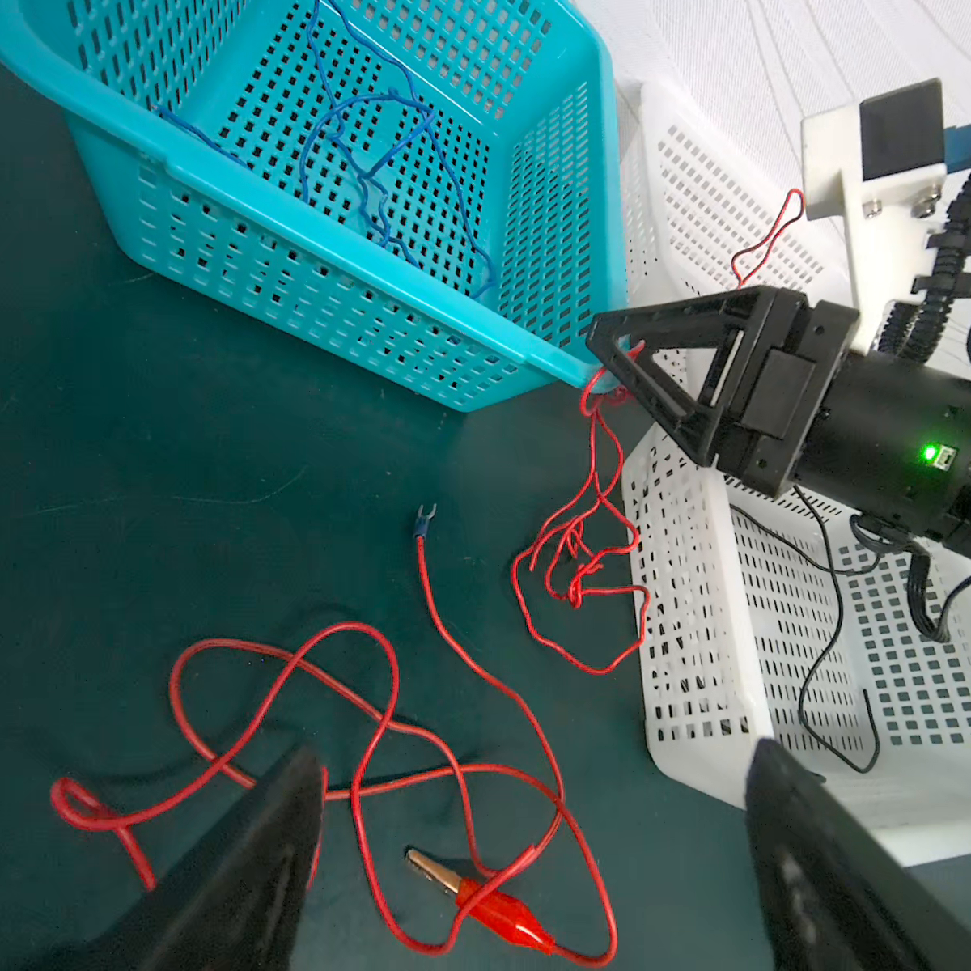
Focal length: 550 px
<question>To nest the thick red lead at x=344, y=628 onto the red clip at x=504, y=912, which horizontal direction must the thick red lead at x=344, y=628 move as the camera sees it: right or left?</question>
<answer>Right.</answer>
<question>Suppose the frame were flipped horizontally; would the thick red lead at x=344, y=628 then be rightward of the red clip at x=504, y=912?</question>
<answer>Yes.</answer>
